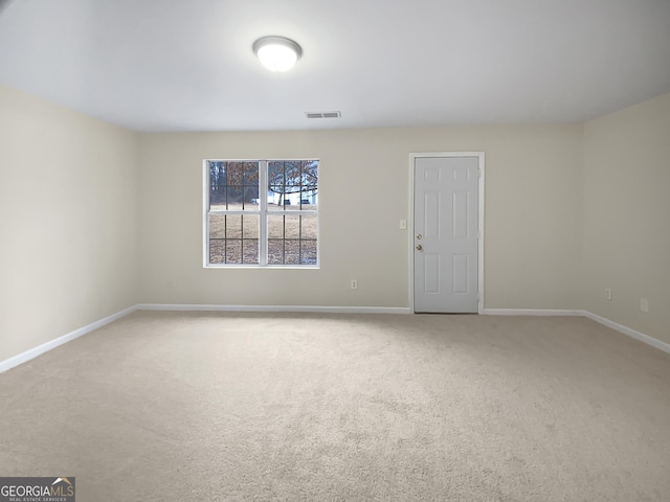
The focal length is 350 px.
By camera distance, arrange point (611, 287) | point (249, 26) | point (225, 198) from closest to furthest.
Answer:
point (249, 26)
point (611, 287)
point (225, 198)

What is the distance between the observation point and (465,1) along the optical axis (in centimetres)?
187

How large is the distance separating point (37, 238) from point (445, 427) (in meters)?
3.78

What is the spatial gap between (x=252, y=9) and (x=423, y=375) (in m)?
2.70

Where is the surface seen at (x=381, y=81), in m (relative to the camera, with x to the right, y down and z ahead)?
(0.39, -1.43, 2.91)

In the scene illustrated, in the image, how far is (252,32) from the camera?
2.16 m

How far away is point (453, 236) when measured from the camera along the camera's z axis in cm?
445

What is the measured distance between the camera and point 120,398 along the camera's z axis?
7.58 ft

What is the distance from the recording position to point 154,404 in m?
2.24

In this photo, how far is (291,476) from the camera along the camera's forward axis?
1.60 m

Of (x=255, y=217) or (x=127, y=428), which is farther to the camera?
(x=255, y=217)

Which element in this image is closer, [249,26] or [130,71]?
[249,26]

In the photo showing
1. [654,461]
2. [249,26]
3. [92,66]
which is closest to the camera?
[654,461]

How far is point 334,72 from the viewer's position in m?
2.73

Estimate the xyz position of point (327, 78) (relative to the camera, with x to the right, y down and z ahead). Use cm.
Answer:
(-6, -142, 285)

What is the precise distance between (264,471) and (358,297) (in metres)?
3.05

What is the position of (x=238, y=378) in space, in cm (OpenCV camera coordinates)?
(-74, 97, 264)

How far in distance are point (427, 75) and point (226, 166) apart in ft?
9.92

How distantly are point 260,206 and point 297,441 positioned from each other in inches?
135

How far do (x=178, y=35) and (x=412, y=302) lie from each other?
369 centimetres

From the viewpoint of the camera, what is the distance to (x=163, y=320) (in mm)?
4207

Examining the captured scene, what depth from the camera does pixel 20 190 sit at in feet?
9.86

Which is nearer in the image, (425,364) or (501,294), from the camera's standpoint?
(425,364)
